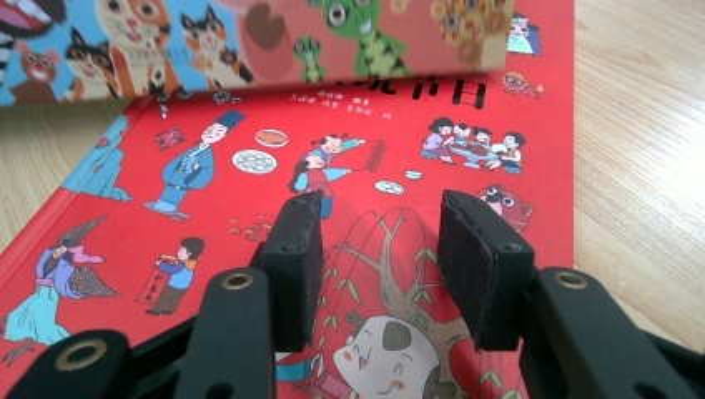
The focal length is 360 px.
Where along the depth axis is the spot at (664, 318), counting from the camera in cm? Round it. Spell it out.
Eleven centimetres.
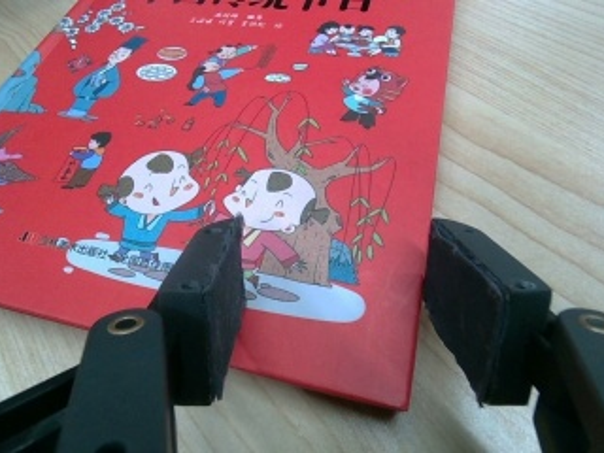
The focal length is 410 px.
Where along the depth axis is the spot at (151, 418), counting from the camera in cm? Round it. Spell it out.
Five centimetres.
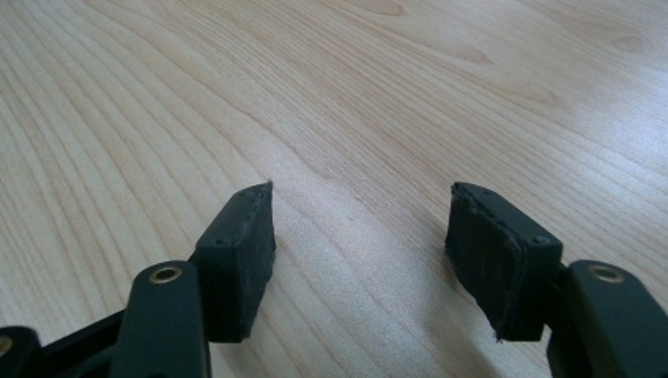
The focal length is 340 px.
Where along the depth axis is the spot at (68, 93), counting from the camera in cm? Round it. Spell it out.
Fourteen centimetres.
